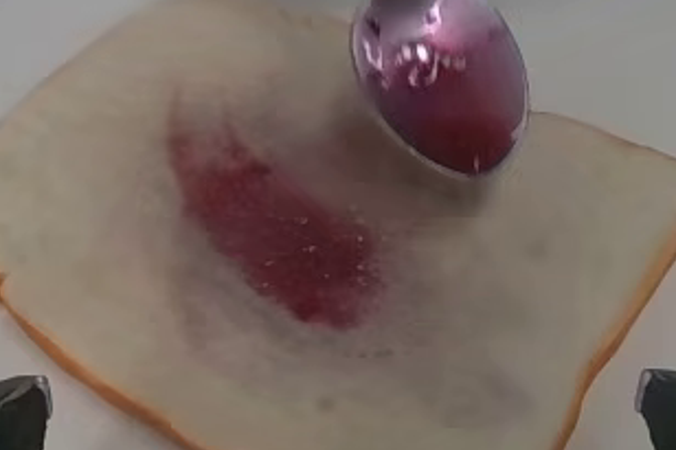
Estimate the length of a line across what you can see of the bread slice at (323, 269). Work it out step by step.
Real size ≈ 12.9 cm
Opposite edges: (20, 105), (578, 408)
Size in the image = √((578 − 20)² + (408 − 105)²) = 635 px
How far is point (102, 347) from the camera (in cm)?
16.0
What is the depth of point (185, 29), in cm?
20.1
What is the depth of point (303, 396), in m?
0.152
